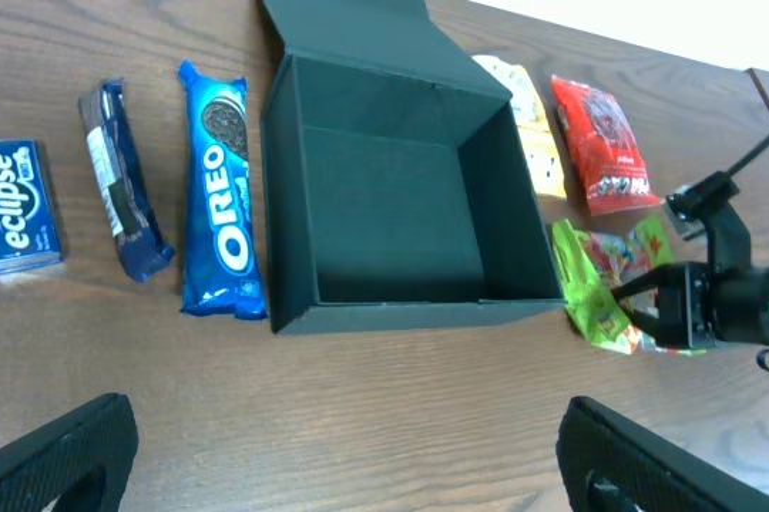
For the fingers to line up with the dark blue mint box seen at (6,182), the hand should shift 19.9 cm left.
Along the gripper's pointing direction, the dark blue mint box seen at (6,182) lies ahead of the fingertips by 19.1 cm.
